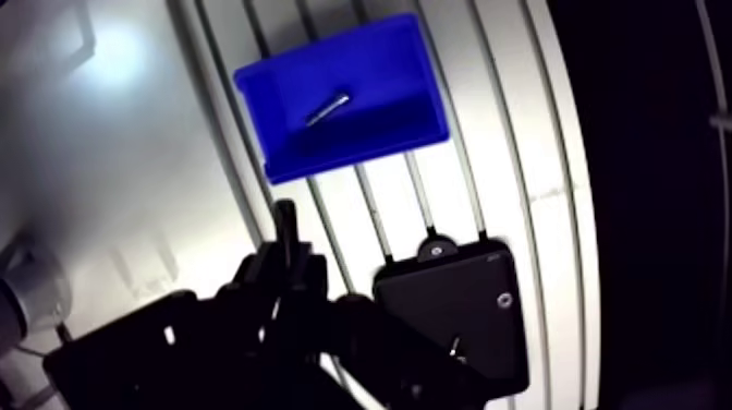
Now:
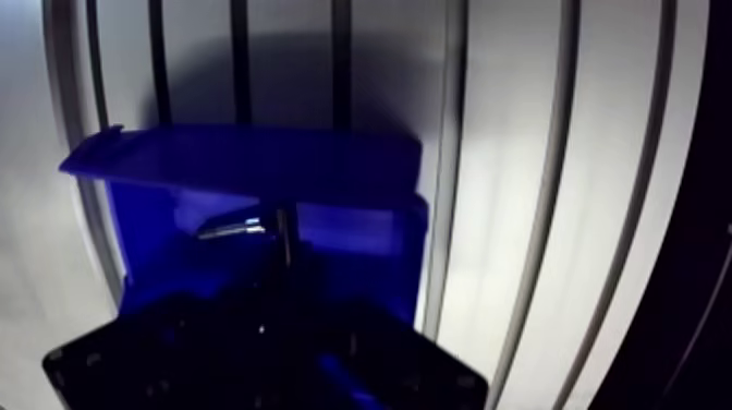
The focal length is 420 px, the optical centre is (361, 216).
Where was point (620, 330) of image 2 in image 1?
[570, 102]
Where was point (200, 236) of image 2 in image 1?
[308, 123]
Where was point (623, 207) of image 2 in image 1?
[524, 27]
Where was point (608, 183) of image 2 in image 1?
[509, 18]
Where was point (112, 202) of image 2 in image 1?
[255, 109]
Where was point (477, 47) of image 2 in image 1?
out of view
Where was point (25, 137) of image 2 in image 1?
[165, 118]
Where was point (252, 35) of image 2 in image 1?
[314, 9]
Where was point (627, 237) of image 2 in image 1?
[539, 44]
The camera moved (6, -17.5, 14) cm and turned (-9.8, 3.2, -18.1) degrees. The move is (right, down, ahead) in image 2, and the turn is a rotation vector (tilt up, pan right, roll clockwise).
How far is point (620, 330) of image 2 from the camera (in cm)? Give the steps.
Match in image 1: (570, 102)
Lens distortion: too large to triangulate
Depth ≈ 21.2 cm
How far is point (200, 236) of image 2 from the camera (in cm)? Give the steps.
Match in image 1: (308, 123)
Lens distortion: too large to triangulate
Depth ≈ 22.1 cm
